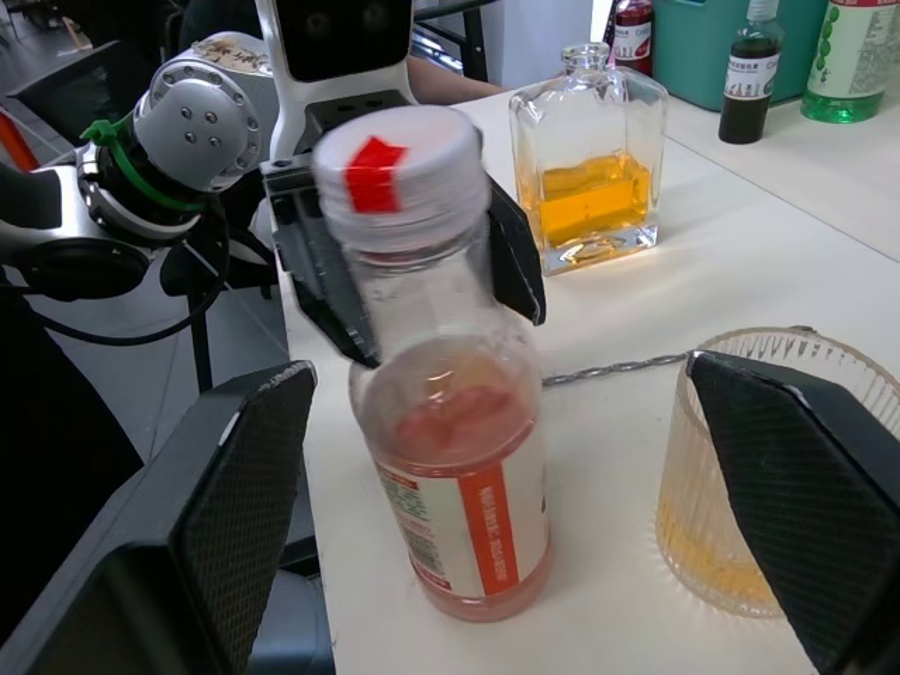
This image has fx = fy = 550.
<question>How far would I have to move to get from the white cap at (401, 179) to the juice bottle at (447, 408) in a straight line? Use a full sentence.</question>
<answer>The segment joining the white cap at (401, 179) and the juice bottle at (447, 408) has a length of 7.0 cm.</answer>
<question>Determine whether the white cap at (401, 179) is narrower than 2 cm.</question>
<answer>No</answer>
<question>Teleop here, how wide is the juice bottle at (447, 408) so I can set the jaws? Use a full sentence.</question>
<answer>Width-wise, the juice bottle at (447, 408) comes in at 5.5 cm.</answer>
<question>Please report the distance between the lens and the juice bottle at (447, 408). Use a full sentence.</question>
<answer>The distance from the camera to the juice bottle at (447, 408) is 15.7 cm.</answer>
